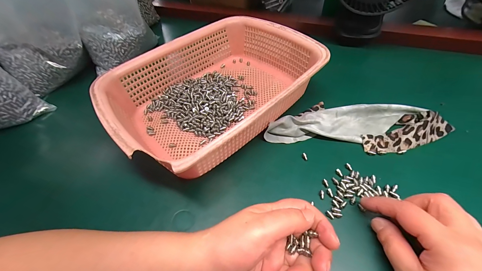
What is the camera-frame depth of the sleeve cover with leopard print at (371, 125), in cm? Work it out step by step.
Opposite edges: (268, 125), (454, 129)
Physical size parallel to the image plane: about 26.1 cm
Size in the image = sqrt((454 - 268)^2 + (129 - 125)^2) = 186 px
Focal length: about 210 px
Depth = focal length * physical size / size in the image = 210 * 26.1 / 186 = 29.5 cm
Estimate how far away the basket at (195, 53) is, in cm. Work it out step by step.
Opposite edges: (118, 147), (322, 44)
Physical size parallel to the image plane: about 34.1 cm
Size in the image = sqrt((322 - 118)^2 + (147 - 44)^2) = 229 px
Depth = focal length * physical size / size in the image = 210 * 34.1 / 229 = 31.3 cm
